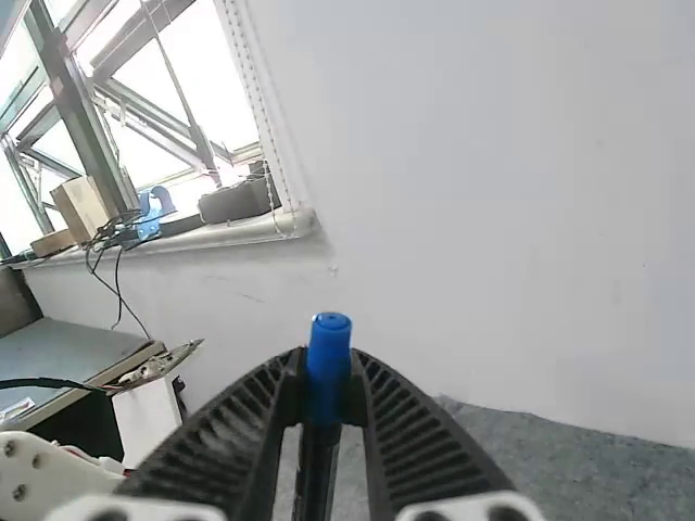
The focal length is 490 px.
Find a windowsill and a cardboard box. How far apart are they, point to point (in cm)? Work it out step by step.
Windowsill: pixel (223, 231), depth ≈ 87.5 cm
Cardboard box: pixel (80, 206), depth ≈ 141.8 cm
Difference in the image plane ≈ 56.7 cm
Depth difference = 141.8 − 87.5 = 54.3 cm
Straight-line distance = √(difference in the image plane² + depth difference²) = √(56.7² + 54.3²) = 78.5 cm
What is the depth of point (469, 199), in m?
0.54
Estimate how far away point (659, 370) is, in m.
0.48
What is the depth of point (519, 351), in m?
0.58
